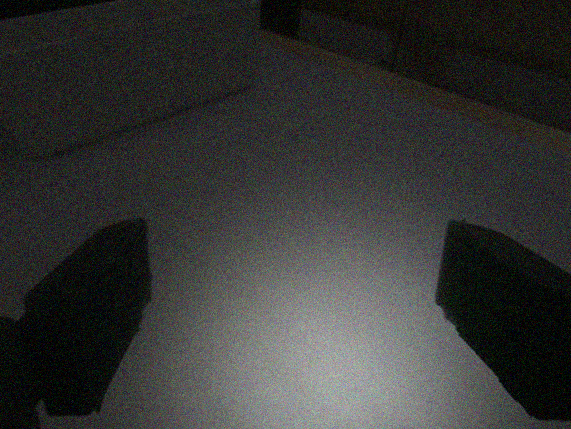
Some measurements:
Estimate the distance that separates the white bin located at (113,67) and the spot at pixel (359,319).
Around 29.0 centimeters

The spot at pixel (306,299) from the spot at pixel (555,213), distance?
Around 21.0 centimeters

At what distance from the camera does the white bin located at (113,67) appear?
Around 33.0 centimeters

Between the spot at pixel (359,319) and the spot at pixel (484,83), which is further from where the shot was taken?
The spot at pixel (484,83)

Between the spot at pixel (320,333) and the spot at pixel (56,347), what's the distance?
Around 17.4 centimeters

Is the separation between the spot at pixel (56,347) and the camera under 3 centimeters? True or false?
False

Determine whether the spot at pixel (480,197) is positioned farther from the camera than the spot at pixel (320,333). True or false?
True

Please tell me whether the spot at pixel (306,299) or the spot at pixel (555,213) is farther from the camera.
The spot at pixel (555,213)

